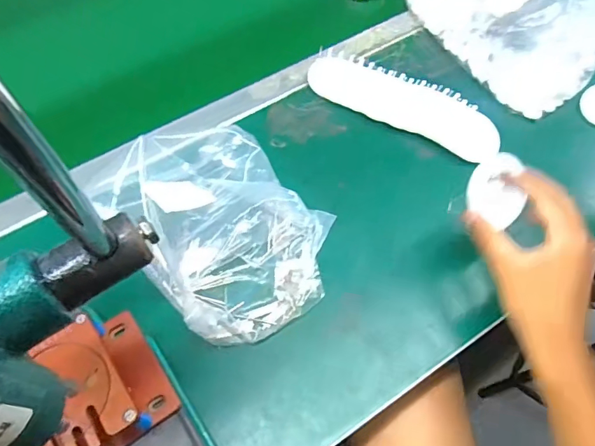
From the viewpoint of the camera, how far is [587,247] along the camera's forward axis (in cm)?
33.8

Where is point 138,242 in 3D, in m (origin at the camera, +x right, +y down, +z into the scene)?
(-0.072, 0.009, 0.211)

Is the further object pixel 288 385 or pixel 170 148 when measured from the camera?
pixel 170 148

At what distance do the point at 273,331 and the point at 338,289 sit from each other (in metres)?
0.07

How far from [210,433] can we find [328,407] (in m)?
0.10

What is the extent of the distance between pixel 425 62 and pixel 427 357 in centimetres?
36.5

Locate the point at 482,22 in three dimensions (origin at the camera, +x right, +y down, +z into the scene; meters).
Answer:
(0.236, -0.255, 0.590)

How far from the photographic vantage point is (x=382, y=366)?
0.40 metres

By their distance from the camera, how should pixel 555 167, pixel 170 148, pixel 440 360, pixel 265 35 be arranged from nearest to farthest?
pixel 440 360
pixel 170 148
pixel 555 167
pixel 265 35

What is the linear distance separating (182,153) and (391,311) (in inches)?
9.99

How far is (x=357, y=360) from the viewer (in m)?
0.41

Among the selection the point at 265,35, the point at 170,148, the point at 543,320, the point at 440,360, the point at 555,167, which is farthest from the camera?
the point at 265,35

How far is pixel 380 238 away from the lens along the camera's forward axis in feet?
1.54

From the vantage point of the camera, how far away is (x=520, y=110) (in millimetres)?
536

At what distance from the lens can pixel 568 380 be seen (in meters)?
0.33

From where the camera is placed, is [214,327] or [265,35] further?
[265,35]

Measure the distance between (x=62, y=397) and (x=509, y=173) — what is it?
0.37 m

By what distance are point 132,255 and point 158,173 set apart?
25.0 centimetres

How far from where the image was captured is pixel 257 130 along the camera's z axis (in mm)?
529

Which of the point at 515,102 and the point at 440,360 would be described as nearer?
the point at 440,360

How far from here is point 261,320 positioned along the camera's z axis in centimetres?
42.3

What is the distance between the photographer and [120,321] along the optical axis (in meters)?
0.36

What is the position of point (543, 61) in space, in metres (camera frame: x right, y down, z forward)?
(0.294, -0.193, 0.552)
